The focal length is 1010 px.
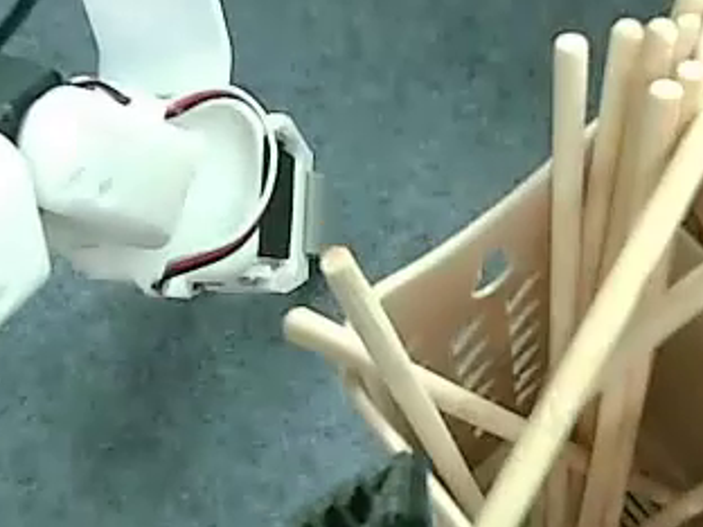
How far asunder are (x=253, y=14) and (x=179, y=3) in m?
0.15

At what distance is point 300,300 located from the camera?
0.36 m

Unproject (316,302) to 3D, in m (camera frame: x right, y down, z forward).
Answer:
(-0.012, 0.014, 0.355)

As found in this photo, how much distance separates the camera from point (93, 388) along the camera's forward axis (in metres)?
0.36

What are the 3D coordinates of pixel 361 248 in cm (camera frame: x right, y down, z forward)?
(0.4, -0.5, 36.1)

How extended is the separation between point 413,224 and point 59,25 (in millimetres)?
168

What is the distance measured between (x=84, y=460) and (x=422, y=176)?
14.9 cm

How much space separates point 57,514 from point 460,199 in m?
0.17

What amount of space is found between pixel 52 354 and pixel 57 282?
0.087 feet

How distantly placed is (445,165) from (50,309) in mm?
146

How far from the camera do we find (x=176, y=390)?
1.150 ft

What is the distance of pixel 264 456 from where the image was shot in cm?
33.7

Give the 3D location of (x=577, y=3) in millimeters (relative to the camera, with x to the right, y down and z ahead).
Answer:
(90, -105, 401)

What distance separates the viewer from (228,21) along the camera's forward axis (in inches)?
16.46

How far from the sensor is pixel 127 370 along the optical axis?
1.170ft

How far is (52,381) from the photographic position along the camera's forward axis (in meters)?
0.36

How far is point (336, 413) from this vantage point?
339mm

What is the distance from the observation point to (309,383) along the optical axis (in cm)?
34.4
